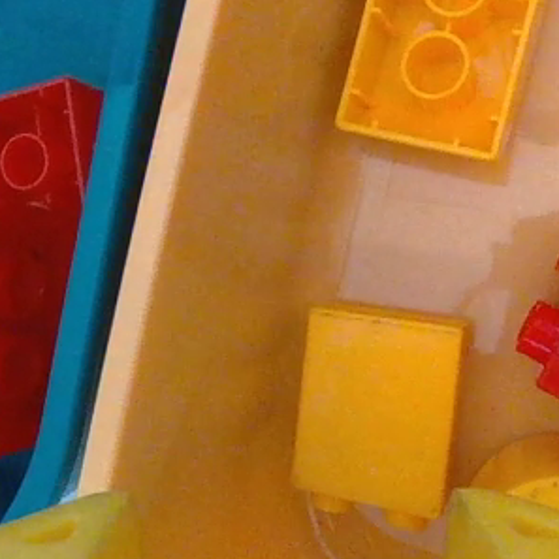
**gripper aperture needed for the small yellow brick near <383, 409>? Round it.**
0.03 m

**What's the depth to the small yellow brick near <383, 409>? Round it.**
0.15 m

